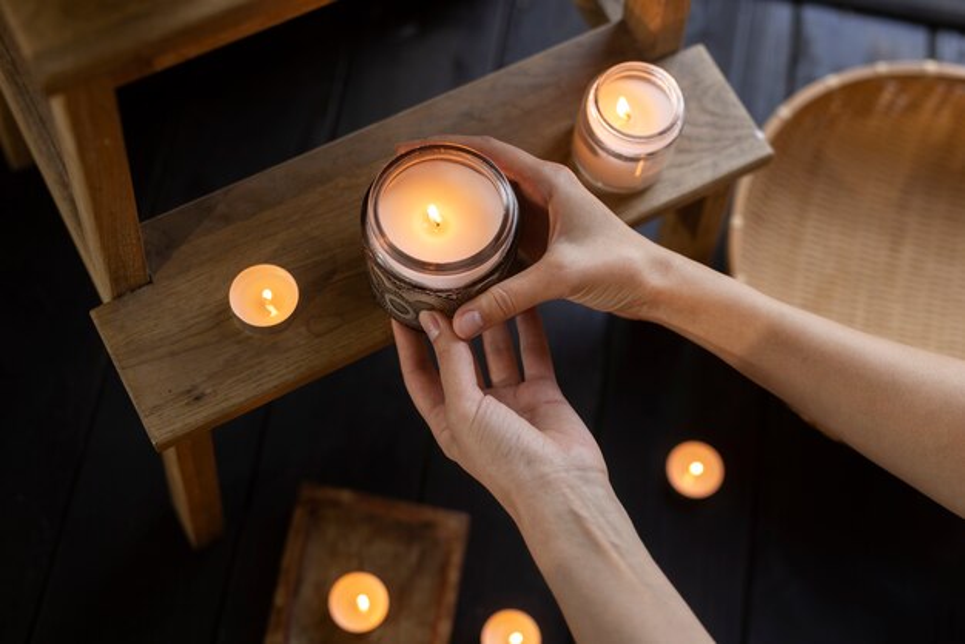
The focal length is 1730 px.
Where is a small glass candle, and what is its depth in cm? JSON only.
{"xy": [438, 230], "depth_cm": 93.3}
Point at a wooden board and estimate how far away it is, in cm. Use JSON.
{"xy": [324, 233], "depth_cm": 101.1}
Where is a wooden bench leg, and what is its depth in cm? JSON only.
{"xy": [100, 187], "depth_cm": 87.0}
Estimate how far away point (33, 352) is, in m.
1.242
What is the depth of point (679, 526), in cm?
122.8
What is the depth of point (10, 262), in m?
1.262
